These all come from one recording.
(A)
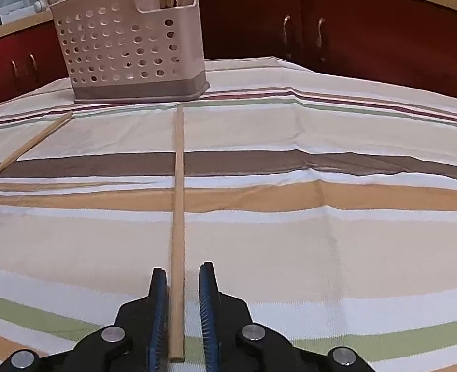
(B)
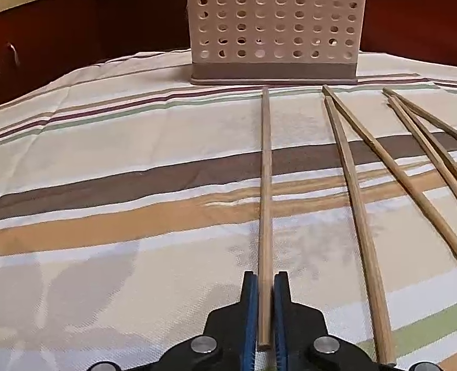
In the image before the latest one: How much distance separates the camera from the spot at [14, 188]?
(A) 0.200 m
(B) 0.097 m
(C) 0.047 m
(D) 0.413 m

A

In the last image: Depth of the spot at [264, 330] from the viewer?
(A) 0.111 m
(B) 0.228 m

A

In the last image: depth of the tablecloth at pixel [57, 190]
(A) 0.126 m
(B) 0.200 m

B

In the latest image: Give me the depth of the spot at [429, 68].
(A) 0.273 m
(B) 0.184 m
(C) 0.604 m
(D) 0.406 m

D

